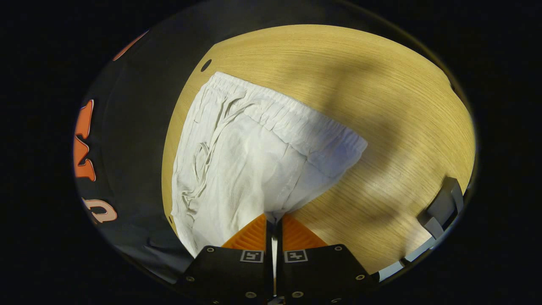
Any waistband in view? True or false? True.
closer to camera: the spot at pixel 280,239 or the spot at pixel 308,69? The spot at pixel 280,239.
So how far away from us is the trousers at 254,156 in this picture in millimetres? About 153 mm.
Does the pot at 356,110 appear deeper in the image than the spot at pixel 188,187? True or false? No pot visible.
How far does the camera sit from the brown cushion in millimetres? Brown cushion not found.
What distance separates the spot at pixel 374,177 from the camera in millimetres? About 89 mm.
